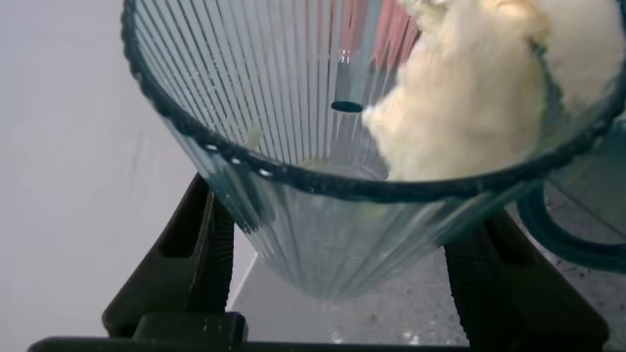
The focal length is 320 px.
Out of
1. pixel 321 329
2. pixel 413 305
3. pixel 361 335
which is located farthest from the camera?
pixel 321 329

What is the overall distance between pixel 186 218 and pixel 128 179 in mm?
375

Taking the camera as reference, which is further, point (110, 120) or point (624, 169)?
point (110, 120)

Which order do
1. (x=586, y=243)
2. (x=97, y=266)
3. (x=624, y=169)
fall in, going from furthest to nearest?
(x=97, y=266) > (x=624, y=169) > (x=586, y=243)

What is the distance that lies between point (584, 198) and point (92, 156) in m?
0.464

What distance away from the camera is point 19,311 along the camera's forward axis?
458 mm

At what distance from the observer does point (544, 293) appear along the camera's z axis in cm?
7.1

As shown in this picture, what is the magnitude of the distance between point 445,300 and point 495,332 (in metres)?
0.191

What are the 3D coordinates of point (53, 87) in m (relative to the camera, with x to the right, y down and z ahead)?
(-0.270, -0.093, 0.333)

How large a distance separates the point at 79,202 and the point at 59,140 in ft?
0.294

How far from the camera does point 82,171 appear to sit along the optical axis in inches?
15.10

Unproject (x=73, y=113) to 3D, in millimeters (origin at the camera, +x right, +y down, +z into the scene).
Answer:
(-259, -68, 347)

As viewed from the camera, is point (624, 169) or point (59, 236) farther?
point (59, 236)

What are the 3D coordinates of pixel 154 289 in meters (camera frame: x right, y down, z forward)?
(-0.034, 0.026, 0.070)

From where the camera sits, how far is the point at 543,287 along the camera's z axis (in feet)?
0.236

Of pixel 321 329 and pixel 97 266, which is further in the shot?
pixel 97 266

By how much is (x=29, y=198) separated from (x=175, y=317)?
44.5cm

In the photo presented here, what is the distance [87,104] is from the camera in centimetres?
34.6

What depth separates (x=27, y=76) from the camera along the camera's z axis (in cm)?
32.7

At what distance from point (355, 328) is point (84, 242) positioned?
0.384 metres

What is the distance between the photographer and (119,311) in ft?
0.215

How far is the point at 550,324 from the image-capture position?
0.066 metres

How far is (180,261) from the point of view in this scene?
7.6 cm
